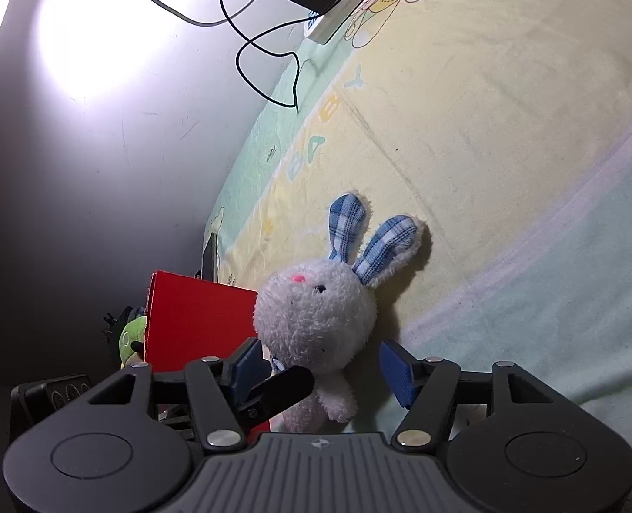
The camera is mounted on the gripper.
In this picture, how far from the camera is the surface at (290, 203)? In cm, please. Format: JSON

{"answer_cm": 36.4}

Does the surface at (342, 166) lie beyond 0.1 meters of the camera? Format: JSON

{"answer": true}

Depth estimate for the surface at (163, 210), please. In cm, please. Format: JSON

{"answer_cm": 75.6}

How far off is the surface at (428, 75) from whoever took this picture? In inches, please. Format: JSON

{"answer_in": 8.2}

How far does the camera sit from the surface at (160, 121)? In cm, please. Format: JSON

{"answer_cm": 58.1}

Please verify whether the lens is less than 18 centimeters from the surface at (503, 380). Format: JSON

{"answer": true}

